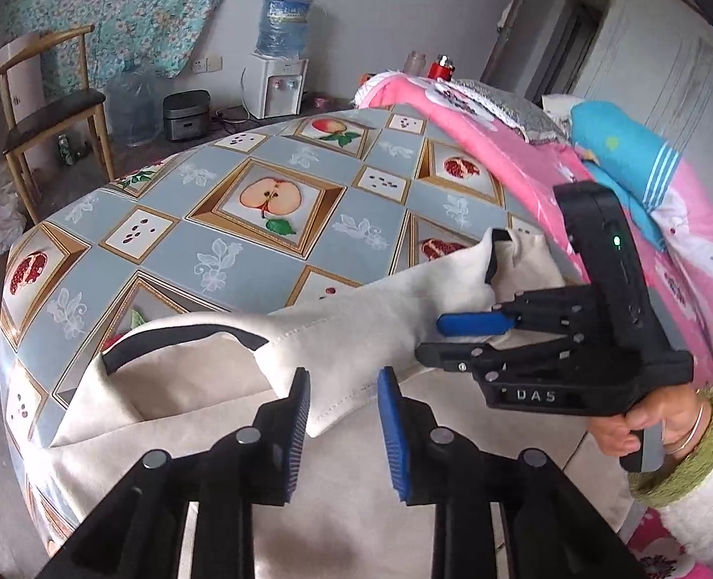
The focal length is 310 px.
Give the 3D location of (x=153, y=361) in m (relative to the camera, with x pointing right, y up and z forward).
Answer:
(-0.137, -0.048, 0.174)

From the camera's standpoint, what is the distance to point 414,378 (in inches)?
8.19

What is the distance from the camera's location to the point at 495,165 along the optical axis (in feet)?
1.601

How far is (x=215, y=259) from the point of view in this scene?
0.824 ft

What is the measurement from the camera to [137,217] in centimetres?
26.0

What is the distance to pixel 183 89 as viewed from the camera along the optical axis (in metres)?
1.199

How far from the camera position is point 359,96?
67.0 cm

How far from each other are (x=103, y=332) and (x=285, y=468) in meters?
0.212

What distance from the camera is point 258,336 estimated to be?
168mm

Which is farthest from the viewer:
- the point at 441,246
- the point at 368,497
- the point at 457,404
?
the point at 441,246

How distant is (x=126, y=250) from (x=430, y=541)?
0.341 m

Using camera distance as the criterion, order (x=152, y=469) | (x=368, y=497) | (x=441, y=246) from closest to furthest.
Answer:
(x=152, y=469), (x=368, y=497), (x=441, y=246)

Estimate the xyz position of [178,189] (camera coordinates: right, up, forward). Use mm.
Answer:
(-197, 115, 295)

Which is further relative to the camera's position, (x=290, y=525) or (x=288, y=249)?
(x=288, y=249)

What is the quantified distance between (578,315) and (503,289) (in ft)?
0.429

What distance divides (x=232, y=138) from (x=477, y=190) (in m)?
0.357

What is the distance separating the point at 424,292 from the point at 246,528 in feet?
0.673

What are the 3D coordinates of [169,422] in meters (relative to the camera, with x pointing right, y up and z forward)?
(-0.111, -0.079, 0.147)

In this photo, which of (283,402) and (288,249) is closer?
(283,402)

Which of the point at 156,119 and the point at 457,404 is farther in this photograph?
the point at 156,119

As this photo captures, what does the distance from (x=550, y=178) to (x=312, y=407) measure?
2.103 feet

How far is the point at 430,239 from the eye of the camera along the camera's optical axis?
33.5 cm

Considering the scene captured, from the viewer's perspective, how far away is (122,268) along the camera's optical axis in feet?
0.722
